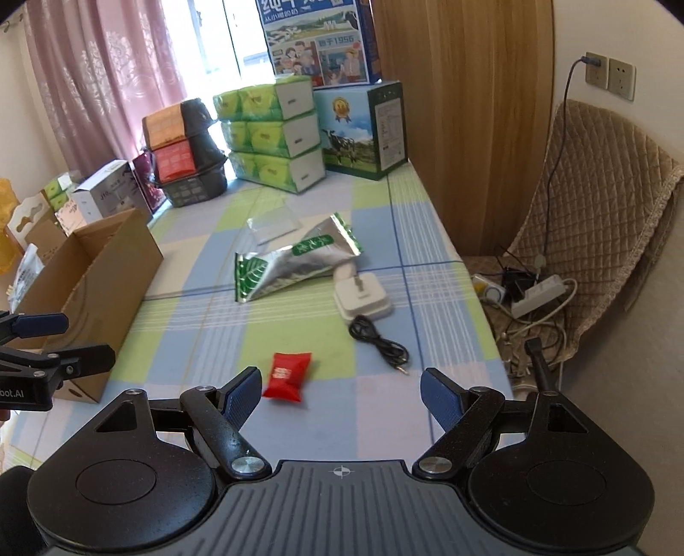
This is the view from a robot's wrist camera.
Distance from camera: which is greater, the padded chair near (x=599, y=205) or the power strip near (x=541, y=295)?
The power strip

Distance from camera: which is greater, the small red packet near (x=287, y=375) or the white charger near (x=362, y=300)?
The white charger

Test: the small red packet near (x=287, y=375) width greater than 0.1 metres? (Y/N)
N

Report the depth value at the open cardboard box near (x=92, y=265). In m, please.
Around 0.374 metres

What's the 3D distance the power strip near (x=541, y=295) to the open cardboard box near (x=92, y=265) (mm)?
Around 907 millimetres

